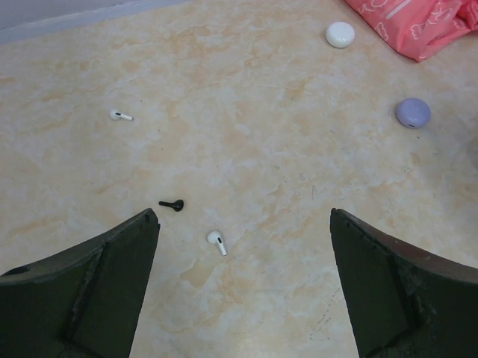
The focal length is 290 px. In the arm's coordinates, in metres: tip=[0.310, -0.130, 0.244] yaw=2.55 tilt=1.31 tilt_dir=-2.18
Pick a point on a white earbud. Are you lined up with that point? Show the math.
White earbud: at (214, 238)
Going straight down, the gripper lands at: (239, 274)
Gap right in the image ≈ -0.031 m
Gap up in the image ≈ 0.042 m
Image right, in the arm's axes = (cos(yaw), sin(yaw)) = (cos(2.55), sin(2.55)) = (-0.830, 0.558)
Image up, in the arm's axes = (-sin(yaw), cos(yaw)) = (-0.558, -0.830)
Move = gap right × image right + gap up × image up = -0.031 × (-0.830, 0.558) + 0.042 × (-0.558, -0.830) = (0.002, -0.052) m
Target = tip + move = (0.310, -0.130) + (0.002, -0.052) = (0.312, -0.182) m
Length of the move = √(0.002² + (-0.052)²) = 0.052 m
Lined up (within 0.02 m)? 0.052 ≥ 0.02, so no
